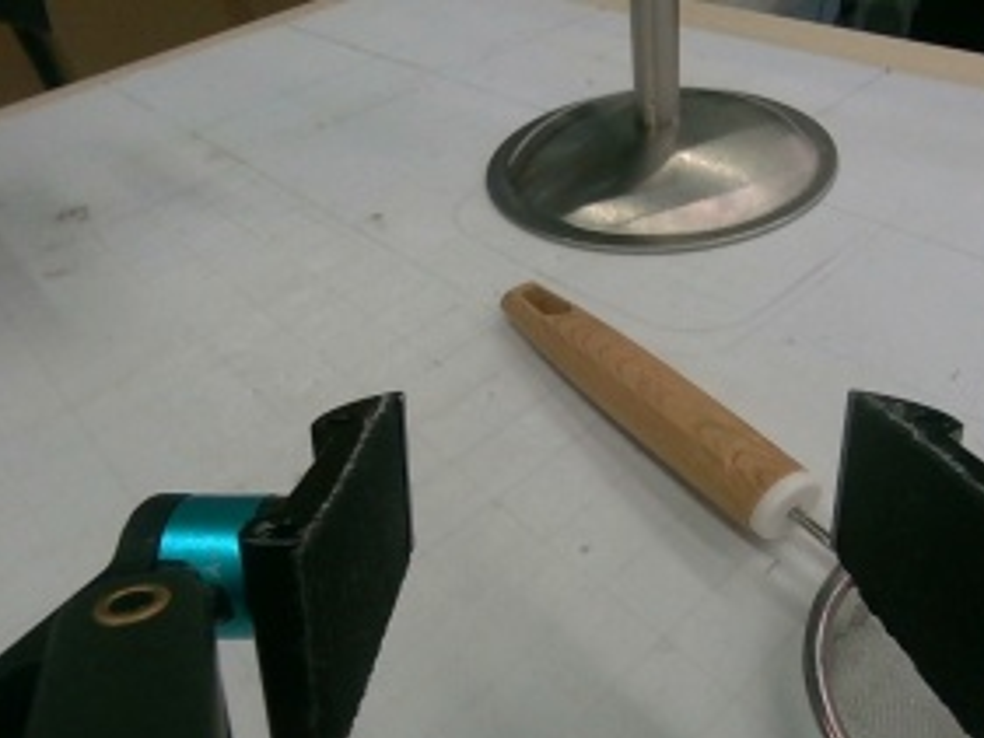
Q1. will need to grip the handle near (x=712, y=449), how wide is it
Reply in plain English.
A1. To grasp the handle near (x=712, y=449), the gripper must open about 19 millimetres.

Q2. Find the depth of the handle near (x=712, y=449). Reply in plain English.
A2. From the lens, the handle near (x=712, y=449) is about 182 millimetres away.

